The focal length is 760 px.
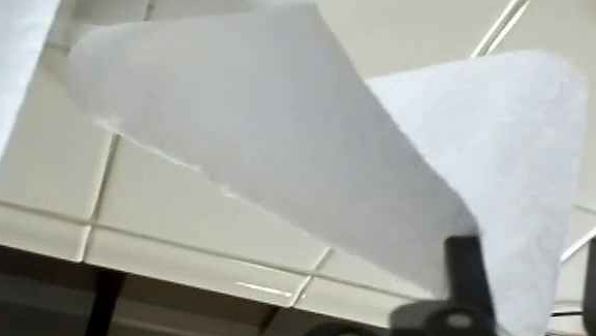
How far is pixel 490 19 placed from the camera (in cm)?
35.2

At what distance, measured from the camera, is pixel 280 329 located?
237.4cm

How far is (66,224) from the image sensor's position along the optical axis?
0.518 metres

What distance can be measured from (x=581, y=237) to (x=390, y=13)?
0.752ft

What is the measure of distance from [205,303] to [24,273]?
1.824ft

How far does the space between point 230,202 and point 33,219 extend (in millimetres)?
132

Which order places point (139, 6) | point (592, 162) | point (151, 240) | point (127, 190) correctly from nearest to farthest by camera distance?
point (139, 6) → point (592, 162) → point (127, 190) → point (151, 240)

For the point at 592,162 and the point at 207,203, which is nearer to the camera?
the point at 592,162

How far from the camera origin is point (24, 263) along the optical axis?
244.0cm

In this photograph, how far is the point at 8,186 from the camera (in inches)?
19.42

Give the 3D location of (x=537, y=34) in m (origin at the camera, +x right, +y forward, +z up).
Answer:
(0.115, 0.357, 0.064)

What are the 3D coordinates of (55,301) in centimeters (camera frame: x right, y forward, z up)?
(-73.0, 240.5, -40.9)

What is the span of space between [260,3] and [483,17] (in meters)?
0.104

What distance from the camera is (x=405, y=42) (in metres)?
0.369

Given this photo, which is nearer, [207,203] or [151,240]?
[207,203]

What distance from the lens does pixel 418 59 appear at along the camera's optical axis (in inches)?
14.81

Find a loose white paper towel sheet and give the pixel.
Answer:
(265, 113)

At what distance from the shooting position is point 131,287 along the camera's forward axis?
8.358ft
